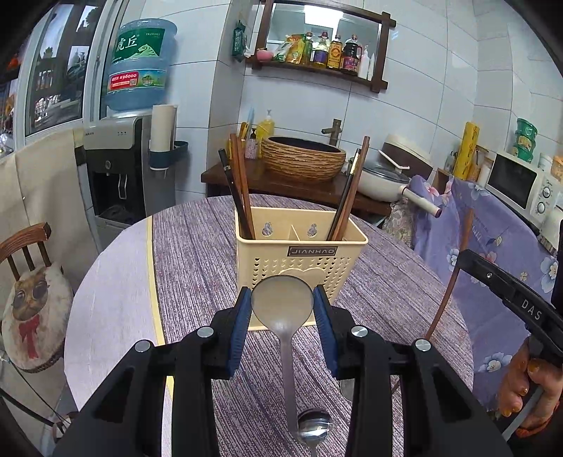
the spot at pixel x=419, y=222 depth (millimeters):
748
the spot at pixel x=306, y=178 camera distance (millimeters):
831
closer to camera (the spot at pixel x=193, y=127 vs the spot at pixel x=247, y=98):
spot at pixel x=193, y=127
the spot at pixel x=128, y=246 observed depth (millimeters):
359
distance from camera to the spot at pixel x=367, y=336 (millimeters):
71
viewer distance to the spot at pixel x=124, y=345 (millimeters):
200
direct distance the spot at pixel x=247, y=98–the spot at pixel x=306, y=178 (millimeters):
642
